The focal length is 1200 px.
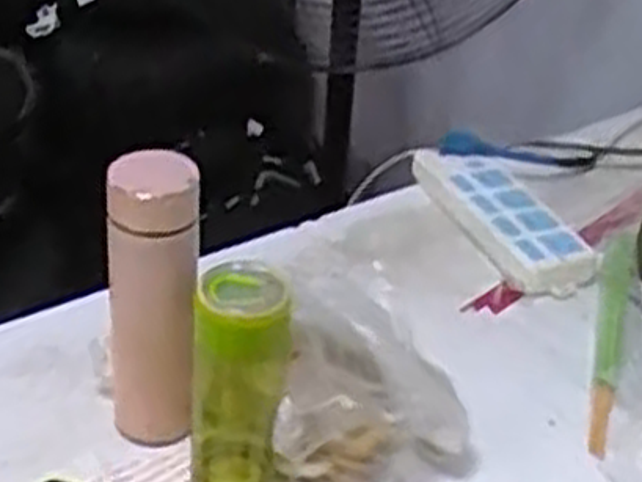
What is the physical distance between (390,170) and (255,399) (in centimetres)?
52.8

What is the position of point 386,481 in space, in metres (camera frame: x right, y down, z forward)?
(0.048, 0.177, 0.885)

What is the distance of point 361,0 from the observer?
1.595m

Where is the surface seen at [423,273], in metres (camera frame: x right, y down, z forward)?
(0.099, 0.032, 1.188)

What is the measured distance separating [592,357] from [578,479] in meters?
0.160

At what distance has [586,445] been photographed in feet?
3.272

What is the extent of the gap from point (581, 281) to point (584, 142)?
0.335 m

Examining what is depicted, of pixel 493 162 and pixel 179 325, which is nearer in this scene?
pixel 179 325

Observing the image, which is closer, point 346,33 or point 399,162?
point 399,162

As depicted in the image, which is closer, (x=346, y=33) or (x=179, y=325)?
(x=179, y=325)

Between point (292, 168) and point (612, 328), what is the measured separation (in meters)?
1.042

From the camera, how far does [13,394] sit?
100.4 cm

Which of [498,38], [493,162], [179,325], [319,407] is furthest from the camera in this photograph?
[498,38]

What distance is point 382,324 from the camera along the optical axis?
98.9cm

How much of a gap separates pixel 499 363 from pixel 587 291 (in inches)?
5.72

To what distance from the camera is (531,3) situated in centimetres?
160.7

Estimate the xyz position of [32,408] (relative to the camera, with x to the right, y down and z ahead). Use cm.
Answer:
(-24.1, 14.1, 98.1)

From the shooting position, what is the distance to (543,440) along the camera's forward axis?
0.997m

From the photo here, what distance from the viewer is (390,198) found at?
128.4cm

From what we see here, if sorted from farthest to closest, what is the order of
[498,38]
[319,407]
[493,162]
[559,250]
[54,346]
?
[498,38] → [493,162] → [559,250] → [54,346] → [319,407]

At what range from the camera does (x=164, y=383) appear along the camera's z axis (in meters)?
0.924

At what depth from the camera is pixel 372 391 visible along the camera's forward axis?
85.0 centimetres

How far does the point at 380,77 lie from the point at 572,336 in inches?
25.69
